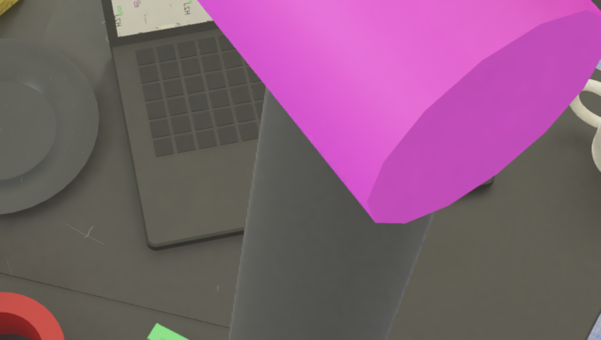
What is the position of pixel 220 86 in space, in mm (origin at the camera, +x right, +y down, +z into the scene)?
(-72, -75, 1279)

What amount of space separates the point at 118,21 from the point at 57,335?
306 mm

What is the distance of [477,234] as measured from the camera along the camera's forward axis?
1.23m

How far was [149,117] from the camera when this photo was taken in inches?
49.70

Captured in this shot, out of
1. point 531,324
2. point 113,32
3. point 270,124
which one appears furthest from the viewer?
point 113,32

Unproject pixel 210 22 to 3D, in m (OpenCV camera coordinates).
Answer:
(-0.082, -0.134, 1.303)

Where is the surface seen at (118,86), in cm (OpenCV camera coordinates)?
(-16.2, -7.4, 127.8)

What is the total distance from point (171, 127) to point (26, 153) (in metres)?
0.13

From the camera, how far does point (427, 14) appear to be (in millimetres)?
448

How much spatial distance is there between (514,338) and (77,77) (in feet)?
1.46

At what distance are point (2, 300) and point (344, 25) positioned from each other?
74.6cm

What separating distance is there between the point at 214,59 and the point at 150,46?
6.0 centimetres

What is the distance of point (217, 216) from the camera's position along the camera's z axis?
4.002ft

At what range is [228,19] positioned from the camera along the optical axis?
0.50 m

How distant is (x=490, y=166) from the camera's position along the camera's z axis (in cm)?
52.4

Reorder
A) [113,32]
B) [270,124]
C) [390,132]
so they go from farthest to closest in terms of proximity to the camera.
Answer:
1. [113,32]
2. [270,124]
3. [390,132]

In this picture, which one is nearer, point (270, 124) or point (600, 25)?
point (600, 25)

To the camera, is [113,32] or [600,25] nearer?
[600,25]

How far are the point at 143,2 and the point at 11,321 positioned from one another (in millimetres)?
312

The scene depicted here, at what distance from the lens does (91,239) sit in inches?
48.06

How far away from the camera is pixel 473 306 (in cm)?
120.0

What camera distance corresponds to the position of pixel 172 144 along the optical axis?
125.2 centimetres

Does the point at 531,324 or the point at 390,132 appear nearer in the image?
the point at 390,132
